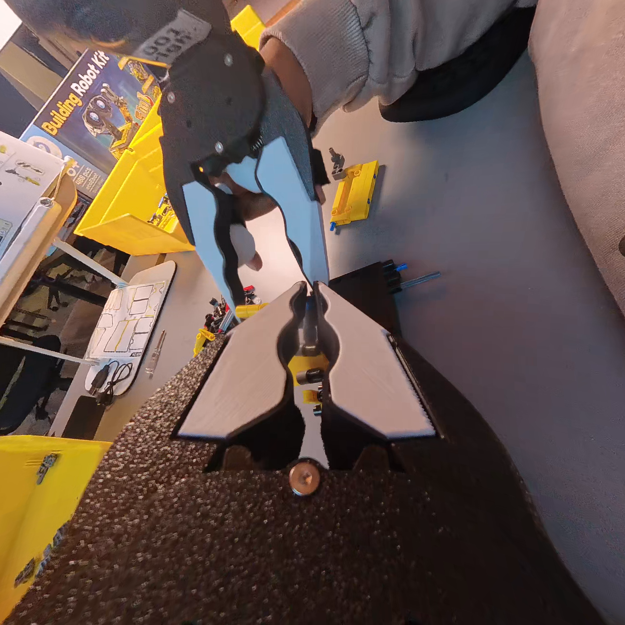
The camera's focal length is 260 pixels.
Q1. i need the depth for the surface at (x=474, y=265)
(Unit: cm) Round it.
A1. 18 centimeters, roughly.

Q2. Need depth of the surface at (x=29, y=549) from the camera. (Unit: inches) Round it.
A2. 13 inches, roughly.

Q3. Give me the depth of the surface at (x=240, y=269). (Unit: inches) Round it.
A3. Close to 13 inches.

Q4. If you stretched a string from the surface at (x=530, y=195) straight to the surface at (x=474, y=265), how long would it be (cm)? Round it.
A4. Roughly 6 centimeters.

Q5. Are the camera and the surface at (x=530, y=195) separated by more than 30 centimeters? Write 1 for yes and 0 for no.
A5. 0

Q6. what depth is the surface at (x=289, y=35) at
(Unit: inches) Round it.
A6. Estimated at 7 inches.

